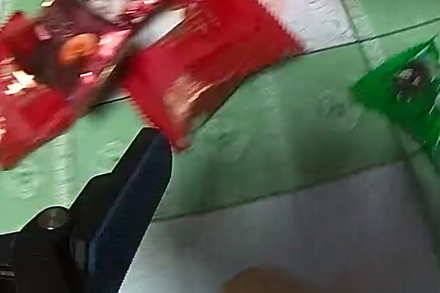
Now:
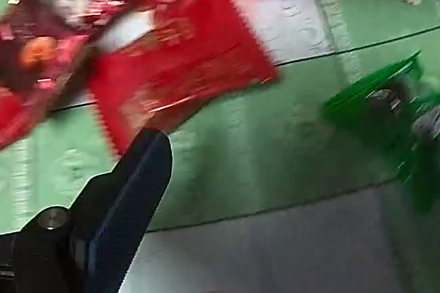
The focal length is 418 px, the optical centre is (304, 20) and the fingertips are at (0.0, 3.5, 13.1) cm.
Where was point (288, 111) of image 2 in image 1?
[319, 94]
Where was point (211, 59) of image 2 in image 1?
[243, 49]
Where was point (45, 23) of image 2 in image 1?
[84, 22]
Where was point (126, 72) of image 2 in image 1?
[163, 64]
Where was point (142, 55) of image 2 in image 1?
[178, 48]
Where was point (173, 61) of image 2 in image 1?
[207, 52]
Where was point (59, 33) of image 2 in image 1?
[100, 29]
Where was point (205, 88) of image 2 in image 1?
[239, 77]
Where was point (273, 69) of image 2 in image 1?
[302, 56]
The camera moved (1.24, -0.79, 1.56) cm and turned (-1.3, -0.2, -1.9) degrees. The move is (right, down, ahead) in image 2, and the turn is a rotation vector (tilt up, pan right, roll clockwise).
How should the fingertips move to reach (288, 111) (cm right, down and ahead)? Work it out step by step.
Match in image 1: (319, 94)
Lens distortion: small
Corrected for the turn = (319, 94) rotated by (1.3, 0.2, 1.9) degrees = (318, 85)
Parallax in x = 318 − 288 = 30 px
Pixels from centre = 318 − 304 = 14 px
Depth = (focal length × move right − pixels from centre × move ahead) ÷ parallax = (418 × 1.24 − 14 × 1.56) ÷ 30 = (518.32 − 21.84) ÷ 30 = 496.48 ÷ 30 = 16.5 cm
Right of the camera = (x − centre x) × depth ÷ focal length = (288 − 304) × 16.5 ÷ 418 = -0.6 cm
Down from the camera = (y − centre y) × depth ÷ focal length = (111 − 20) × 16.5 ÷ 418 = 3.6 cm
From the fingertips = (right, down, depth) − fingertips = (-0.6, 3.6, 16.5) − (0.0, 3.5, 13.1) = (-0.6, 0.1, 3.4) cm
Between the fingers? no
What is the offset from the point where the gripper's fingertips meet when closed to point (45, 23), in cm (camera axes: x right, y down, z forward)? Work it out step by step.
Match in image 1: (84, 22)
Lens distortion: too large to triangulate
Depth by eye ≈ 15.1 cm
Right of the camera ≈ -10.9 cm
Down from the camera ≈ 0.1 cm
From the fingertips = (right, down, depth) − fingertips = (-10.9, 0.1, 15.1) − (0.0, 3.5, 13.1) = (-10.9, -3.4, 2.0) cm
Between the fingers? no
